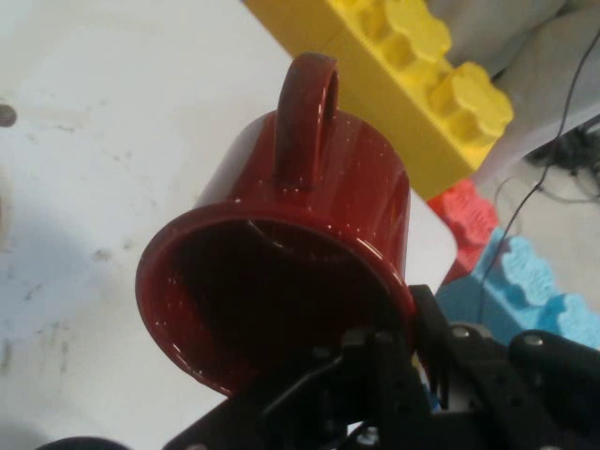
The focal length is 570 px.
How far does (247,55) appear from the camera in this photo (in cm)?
57.8

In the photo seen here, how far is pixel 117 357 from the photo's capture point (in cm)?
38.9

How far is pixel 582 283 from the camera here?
2.008m

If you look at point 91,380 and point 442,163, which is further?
point 442,163

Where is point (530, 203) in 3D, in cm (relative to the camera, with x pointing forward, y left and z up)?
(204.2, -82.0, 7.3)

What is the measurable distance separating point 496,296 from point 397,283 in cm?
104.0

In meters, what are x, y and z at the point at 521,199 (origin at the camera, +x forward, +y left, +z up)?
(2.020, -0.782, 0.089)

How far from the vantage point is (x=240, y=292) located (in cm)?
22.2

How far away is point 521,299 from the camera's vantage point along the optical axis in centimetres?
114.9

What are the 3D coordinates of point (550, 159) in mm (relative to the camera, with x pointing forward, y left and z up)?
(2159, -943, 244)

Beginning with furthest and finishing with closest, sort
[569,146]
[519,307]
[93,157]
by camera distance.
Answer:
[569,146]
[519,307]
[93,157]

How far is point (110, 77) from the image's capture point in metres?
0.480

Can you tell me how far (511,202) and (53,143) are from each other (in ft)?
5.905

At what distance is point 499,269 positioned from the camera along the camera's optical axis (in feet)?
3.762

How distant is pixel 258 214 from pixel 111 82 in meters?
0.381

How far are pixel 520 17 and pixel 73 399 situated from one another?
2.666 ft

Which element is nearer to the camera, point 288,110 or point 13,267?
point 288,110

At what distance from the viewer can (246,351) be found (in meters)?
0.209

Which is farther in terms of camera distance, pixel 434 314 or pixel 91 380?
pixel 91 380

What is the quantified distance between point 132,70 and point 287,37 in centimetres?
43.3

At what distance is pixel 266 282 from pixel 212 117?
0.322 m

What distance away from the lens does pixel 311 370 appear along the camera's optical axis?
13.1 centimetres

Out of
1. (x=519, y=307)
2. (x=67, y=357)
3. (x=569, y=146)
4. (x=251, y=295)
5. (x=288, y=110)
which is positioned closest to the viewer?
(x=288, y=110)
